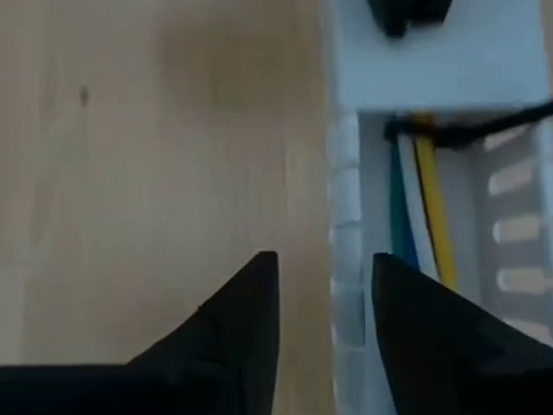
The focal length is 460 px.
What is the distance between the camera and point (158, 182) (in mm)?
155

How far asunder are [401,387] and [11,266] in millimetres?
130

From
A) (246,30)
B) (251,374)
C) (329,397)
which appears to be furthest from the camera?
(246,30)

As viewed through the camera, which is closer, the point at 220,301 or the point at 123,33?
the point at 220,301

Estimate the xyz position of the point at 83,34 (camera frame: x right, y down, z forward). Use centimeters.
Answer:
(-7.0, -6.3, 16.4)

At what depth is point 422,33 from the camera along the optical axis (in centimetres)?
11.2

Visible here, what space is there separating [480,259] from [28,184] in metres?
0.148

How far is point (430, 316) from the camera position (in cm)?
7.4

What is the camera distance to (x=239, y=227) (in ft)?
0.497

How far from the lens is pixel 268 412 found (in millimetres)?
87

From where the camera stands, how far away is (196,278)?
0.491ft

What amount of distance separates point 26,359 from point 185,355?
113 millimetres

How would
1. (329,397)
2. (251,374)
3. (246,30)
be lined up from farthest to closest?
(246,30), (329,397), (251,374)

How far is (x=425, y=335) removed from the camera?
0.073 meters

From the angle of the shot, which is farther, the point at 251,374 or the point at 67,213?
the point at 67,213

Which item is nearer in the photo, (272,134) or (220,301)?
(220,301)

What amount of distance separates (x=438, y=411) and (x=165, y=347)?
4.2 centimetres

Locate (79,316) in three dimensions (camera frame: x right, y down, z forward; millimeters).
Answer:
(-63, 35, 149)

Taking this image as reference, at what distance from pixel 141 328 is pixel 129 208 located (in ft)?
0.129

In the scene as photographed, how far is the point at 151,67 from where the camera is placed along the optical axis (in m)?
0.161

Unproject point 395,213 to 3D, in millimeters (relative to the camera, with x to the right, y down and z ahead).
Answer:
(35, 2, 135)

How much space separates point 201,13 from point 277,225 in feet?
0.268

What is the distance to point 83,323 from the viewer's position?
148 mm
